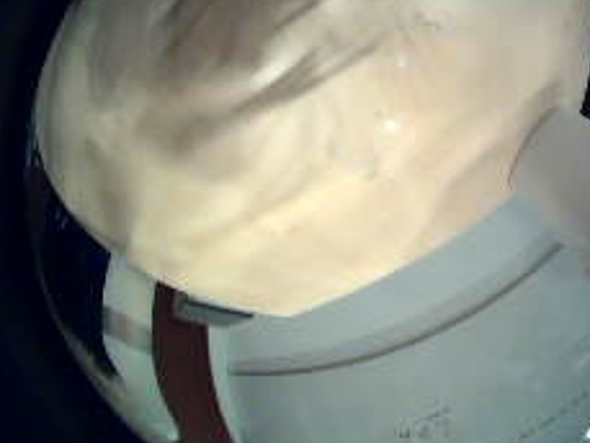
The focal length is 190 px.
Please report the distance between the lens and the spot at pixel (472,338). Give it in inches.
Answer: 17.7 inches
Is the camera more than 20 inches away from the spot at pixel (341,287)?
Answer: nope
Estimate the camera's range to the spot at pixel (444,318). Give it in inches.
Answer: 21.6 inches
